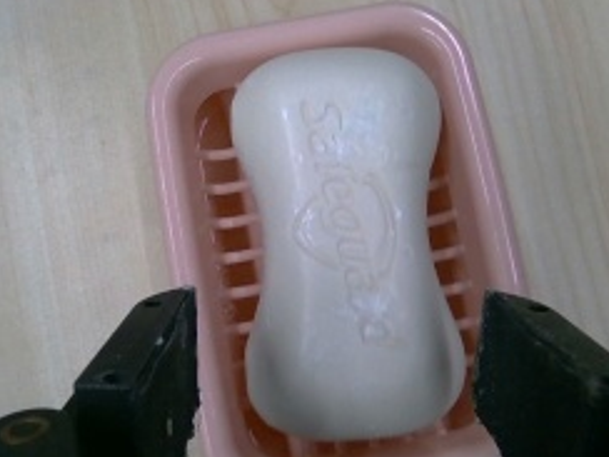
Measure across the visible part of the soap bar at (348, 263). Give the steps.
Physical size ~ 9.0 cm
Endpoints: (337, 48), (358, 437)
Size in pixels = sqrt((358 - 337)**2 + (437 - 48)**2) = 390 px
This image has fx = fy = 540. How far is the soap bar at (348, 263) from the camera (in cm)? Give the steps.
Distance = focal length * physical size / size in pixels = 540 * 9.0 / 390 = 12.5 cm
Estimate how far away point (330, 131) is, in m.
0.121
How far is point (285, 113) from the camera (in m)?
0.123
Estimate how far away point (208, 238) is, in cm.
14.4
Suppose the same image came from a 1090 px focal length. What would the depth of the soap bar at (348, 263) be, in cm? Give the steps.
Distance = focal length * physical size / size in pixels = 1090 * 9.0 / 390 = 25.2 cm
